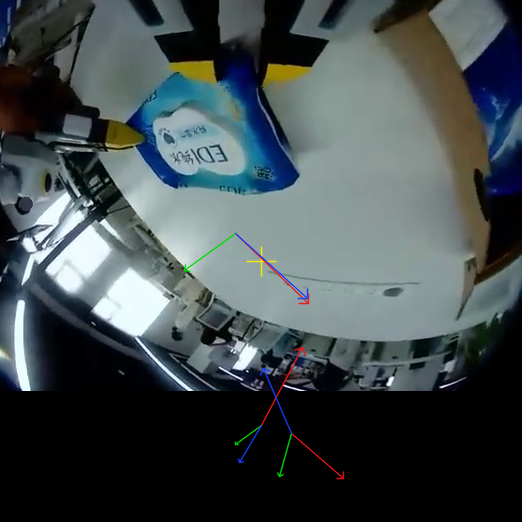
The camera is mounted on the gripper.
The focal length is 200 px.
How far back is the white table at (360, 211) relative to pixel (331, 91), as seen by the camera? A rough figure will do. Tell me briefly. Around 6 cm, I think.
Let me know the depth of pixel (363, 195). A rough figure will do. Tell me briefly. About 17 cm.
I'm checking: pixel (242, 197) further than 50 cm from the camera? no
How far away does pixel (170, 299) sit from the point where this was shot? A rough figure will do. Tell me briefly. About 374 cm.
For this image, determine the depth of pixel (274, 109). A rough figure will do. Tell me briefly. Around 15 cm.
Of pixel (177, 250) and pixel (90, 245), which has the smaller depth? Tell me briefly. Pixel (177, 250), I think.
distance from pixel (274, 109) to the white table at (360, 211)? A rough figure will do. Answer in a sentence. The distance is about 13 cm.
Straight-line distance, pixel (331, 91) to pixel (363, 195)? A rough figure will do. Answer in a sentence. I get 10 cm.
